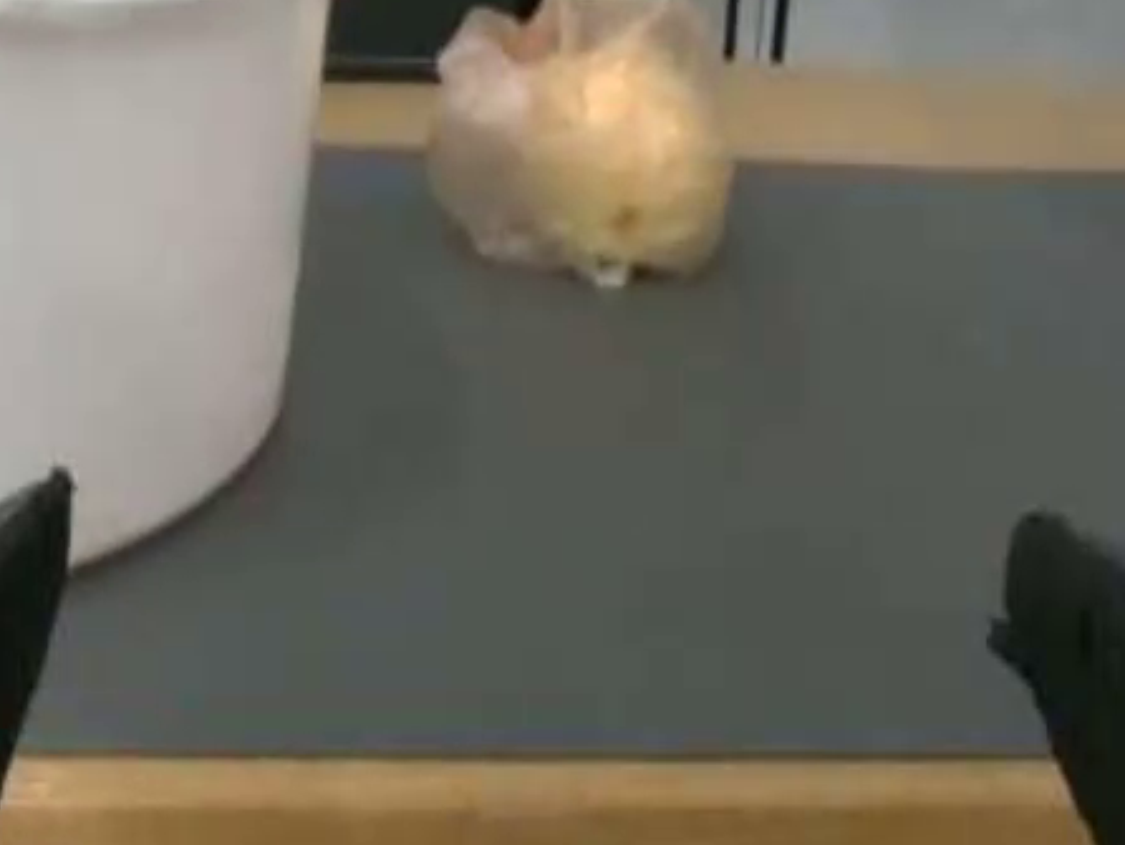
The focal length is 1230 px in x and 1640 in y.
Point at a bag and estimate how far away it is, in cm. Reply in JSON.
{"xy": [581, 160], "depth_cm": 39.5}
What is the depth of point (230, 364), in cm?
25.4
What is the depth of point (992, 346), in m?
0.367
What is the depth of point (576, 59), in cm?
40.3
